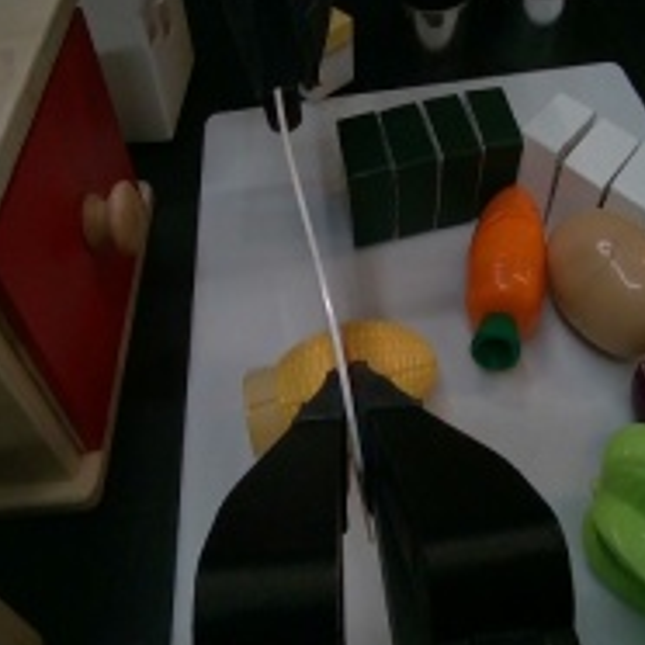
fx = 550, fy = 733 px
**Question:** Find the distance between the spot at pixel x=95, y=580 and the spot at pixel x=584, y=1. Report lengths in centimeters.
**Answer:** 38.5 cm.

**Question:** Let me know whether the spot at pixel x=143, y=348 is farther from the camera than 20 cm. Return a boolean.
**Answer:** True

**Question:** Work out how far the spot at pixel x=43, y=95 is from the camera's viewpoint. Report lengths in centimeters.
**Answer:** 21.8 cm.

